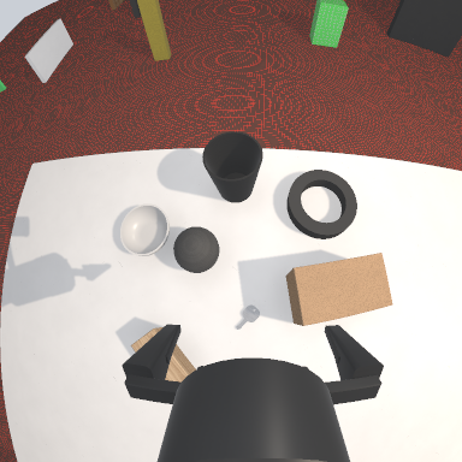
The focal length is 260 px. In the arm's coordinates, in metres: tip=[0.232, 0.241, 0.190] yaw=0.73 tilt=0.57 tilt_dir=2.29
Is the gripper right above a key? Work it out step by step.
Key: at (249, 315)
Going straight down, the gripper lands at: (251, 318)
Offset right in the image ≈ -0.003 m
Offset up in the image ≈ 0.003 m
Image right, in the arm's axes = (cos(yaw), sin(yaw)) = (cos(0.73), sin(0.73)) = (0.745, 0.667)
Image up, in the arm's axes = (-sin(yaw), cos(yaw)) = (-0.667, 0.745)
Move = offset right × image right + offset up × image up = -0.003 × (0.745, 0.667) + 0.003 × (-0.667, 0.745) = (-0.004, 0.000) m
Goal = tip + move = (0.232, 0.241) + (-0.004, 0.000) = (0.228, 0.241) m
Length of the move = √((-0.004)² + 0.000²) = 0.004 m
Lined up (within 0.02 m)? 0.004 < 0.02, so yes
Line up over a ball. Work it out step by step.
Ball: at (196, 249)
Going straight down, the gripper lands at: (251, 318)
Offset right in the image ≈ -0.073 m
Offset up in the image ≈ 0.088 m
Image right, in the arm's axes = (cos(yaw), sin(yaw)) = (cos(0.73), sin(0.73)) = (0.745, 0.667)
Image up, in the arm's axes = (-sin(yaw), cos(yaw)) = (-0.667, 0.745)
Move = offset right × image right + offset up × image up = -0.073 × (0.745, 0.667) + 0.088 × (-0.667, 0.745) = (-0.113, 0.017) m
Goal = tip + move = (0.232, 0.241) + (-0.113, 0.017) = (0.119, 0.258) m
Length of the move = √((-0.113)² + 0.017²) = 0.114 m
Lined up already (within 0.02 m)? 0.114 ≥ 0.02, so no
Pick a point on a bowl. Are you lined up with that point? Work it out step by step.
Bowl: at (144, 230)
Going straight down, the gripper lands at: (251, 318)
Offset right in the image ≈ -0.177 m
Offset up in the image ≈ 0.133 m
Image right, in the arm's axes = (cos(yaw), sin(yaw)) = (cos(0.73), sin(0.73)) = (0.745, 0.667)
Image up, in the arm's axes = (-sin(yaw), cos(yaw)) = (-0.667, 0.745)
Move = offset right × image right + offset up × image up = -0.177 × (0.745, 0.667) + 0.133 × (-0.667, 0.745) = (-0.221, -0.019) m
Goal = tip + move = (0.232, 0.241) + (-0.221, -0.019) = (0.011, 0.222) m
Length of the move = √((-0.221)² + (-0.019)²) = 0.222 m
Lined up (within 0.02 m)? 0.222 ≥ 0.02, so no
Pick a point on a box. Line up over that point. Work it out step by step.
Box: at (338, 289)
Going straight down, the gripper lands at: (251, 318)
Offset right in the image ≈ 0.110 m
Offset up in the image ≈ 0.034 m
Image right, in the arm's axes = (cos(yaw), sin(yaw)) = (cos(0.73), sin(0.73)) = (0.745, 0.667)
Image up, in the arm's axes = (-sin(yaw), cos(yaw)) = (-0.667, 0.745)
Move = offset right × image right + offset up × image up = 0.110 × (0.745, 0.667) + 0.034 × (-0.667, 0.745) = (0.059, 0.099) m
Goal = tip + move = (0.232, 0.241) + (0.059, 0.099) = (0.291, 0.340) m
Length of the move = √(0.059² + 0.099²) = 0.115 m
Lined up already (within 0.02 m)? 0.115 ≥ 0.02, so no
